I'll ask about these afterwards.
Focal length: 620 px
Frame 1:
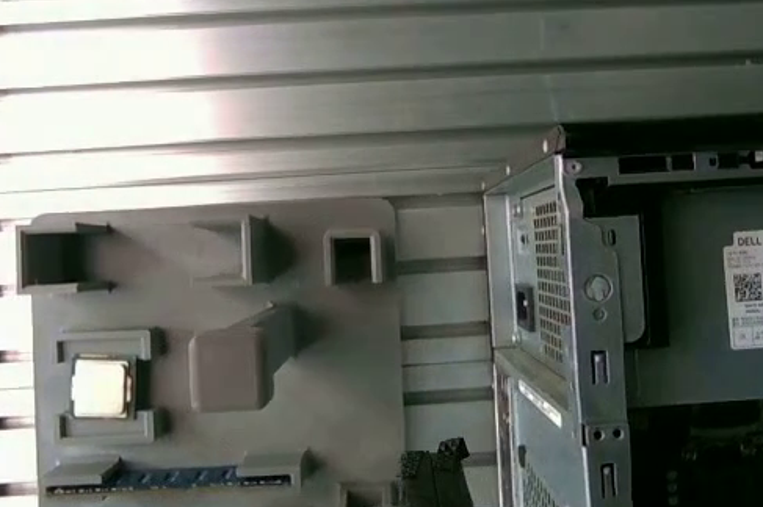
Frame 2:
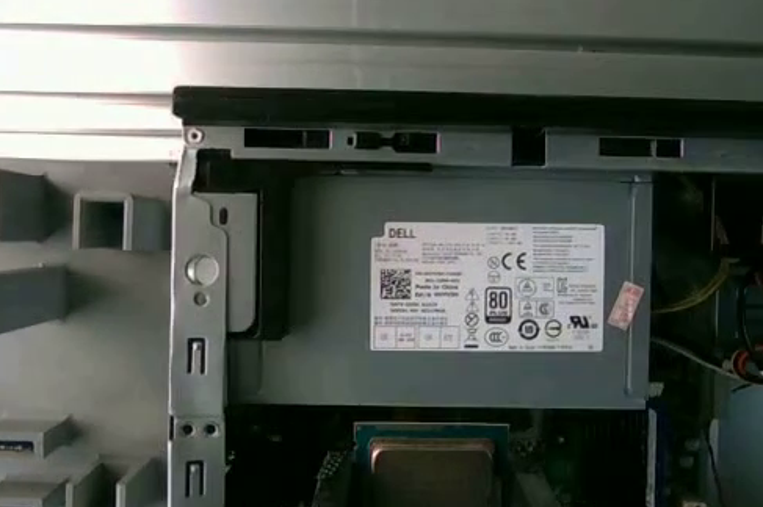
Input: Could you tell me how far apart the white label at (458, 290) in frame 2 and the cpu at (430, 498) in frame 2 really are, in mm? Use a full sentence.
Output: Measured in 3D, the distance from the white label at (458, 290) in frame 2 to the cpu at (430, 498) in frame 2 is 75 millimetres.
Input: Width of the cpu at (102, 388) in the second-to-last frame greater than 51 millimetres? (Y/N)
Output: N
